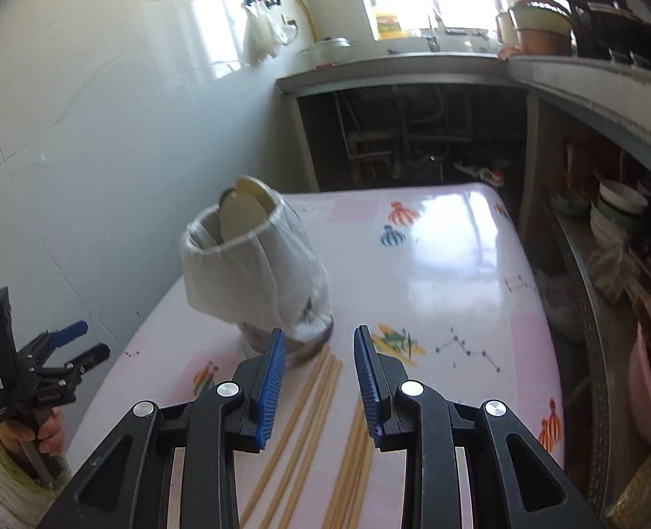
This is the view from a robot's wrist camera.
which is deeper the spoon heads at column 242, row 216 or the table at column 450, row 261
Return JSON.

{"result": "table"}

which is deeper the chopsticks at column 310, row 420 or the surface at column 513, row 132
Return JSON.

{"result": "surface at column 513, row 132"}

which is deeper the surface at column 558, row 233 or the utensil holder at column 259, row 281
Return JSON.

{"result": "surface at column 558, row 233"}

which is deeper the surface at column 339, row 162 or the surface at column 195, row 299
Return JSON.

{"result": "surface at column 339, row 162"}

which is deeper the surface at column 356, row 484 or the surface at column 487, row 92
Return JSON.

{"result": "surface at column 487, row 92"}

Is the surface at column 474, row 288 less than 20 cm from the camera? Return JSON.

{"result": false}

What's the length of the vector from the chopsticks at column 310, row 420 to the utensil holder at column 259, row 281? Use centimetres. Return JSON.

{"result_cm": 14.5}

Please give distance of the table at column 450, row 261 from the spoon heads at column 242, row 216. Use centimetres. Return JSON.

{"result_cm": 28.5}

